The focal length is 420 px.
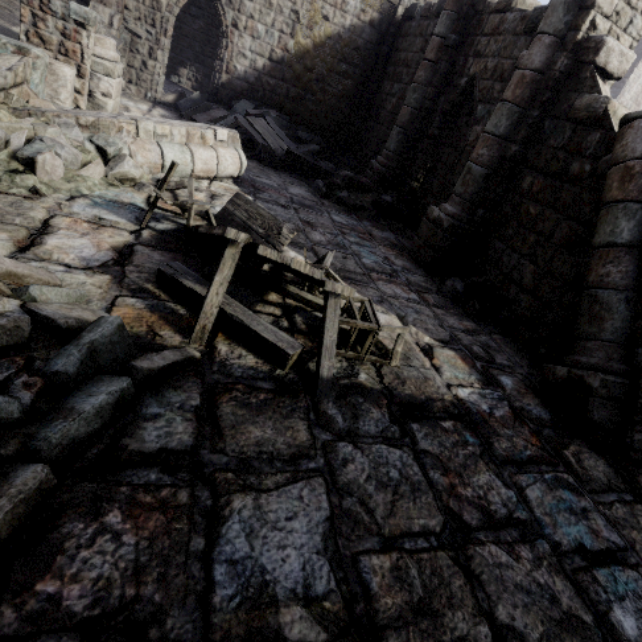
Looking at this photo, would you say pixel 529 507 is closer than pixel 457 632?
No

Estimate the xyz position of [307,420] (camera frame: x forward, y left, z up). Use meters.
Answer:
(3.77, 0.11, -0.88)

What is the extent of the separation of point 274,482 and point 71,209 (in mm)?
4775

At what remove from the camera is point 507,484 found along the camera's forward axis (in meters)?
3.93

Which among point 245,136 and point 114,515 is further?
point 245,136

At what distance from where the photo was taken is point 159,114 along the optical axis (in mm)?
13533

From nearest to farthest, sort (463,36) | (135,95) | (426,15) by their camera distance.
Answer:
1. (463,36)
2. (426,15)
3. (135,95)

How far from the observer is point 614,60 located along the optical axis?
686 centimetres

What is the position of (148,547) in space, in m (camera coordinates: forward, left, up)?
(2.48, 0.96, -1.28)

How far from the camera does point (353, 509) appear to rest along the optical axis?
124 inches

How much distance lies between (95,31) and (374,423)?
35.8ft

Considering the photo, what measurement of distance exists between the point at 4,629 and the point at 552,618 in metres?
3.24

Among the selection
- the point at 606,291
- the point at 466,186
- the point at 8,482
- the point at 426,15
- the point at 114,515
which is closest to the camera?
the point at 8,482

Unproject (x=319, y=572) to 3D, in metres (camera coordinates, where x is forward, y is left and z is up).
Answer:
(2.67, 0.00, -1.56)

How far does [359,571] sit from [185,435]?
154 centimetres

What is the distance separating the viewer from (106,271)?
477 cm

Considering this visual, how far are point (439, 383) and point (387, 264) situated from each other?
4.03 metres

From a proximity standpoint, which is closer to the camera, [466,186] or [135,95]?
[466,186]

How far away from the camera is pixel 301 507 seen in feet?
9.89

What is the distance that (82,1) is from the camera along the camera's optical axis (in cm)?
1306

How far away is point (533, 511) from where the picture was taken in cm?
372

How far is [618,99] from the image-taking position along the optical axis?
26.6 meters

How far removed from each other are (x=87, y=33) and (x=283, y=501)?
11.0 m
